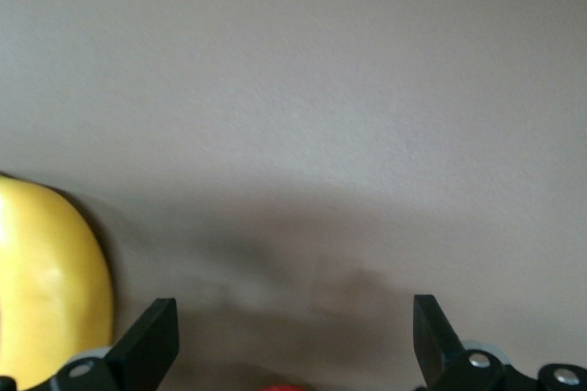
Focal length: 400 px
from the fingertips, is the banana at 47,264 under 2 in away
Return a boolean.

false

